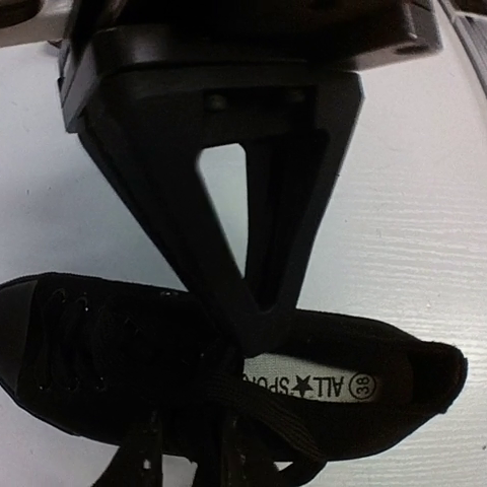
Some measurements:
[request] Lateral offset, tool tip to the shoe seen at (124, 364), in cm?
[reply] 3.0 to the left
[request] Checking: how far is the shoe from my camera right now, in cm?
[reply] 13.7
